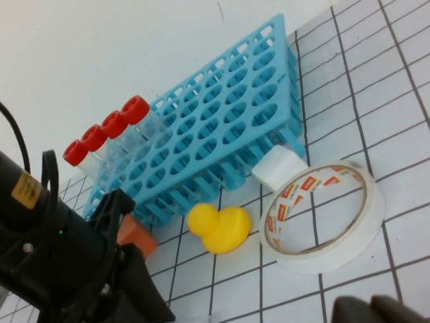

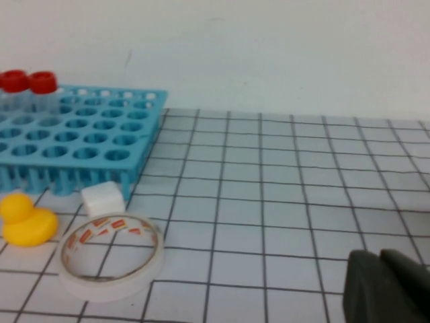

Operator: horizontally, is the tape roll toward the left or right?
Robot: Left
